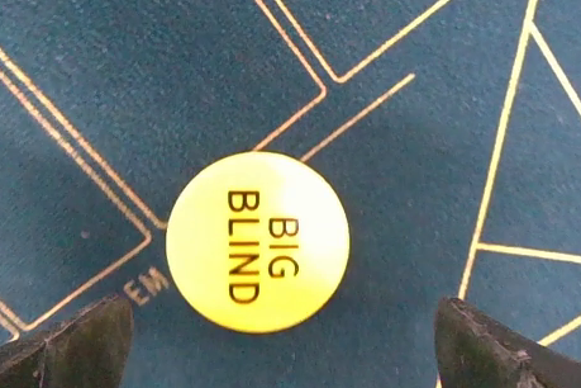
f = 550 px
Teleop here, how wide is the yellow disc button located at [260, 235] so I can set the jaws in inches?
2.0 in wide.
For this image, determine the depth of the yellow disc button located at [260, 235]. Answer in inches.
The yellow disc button located at [260, 235] sits about 5.9 in away.
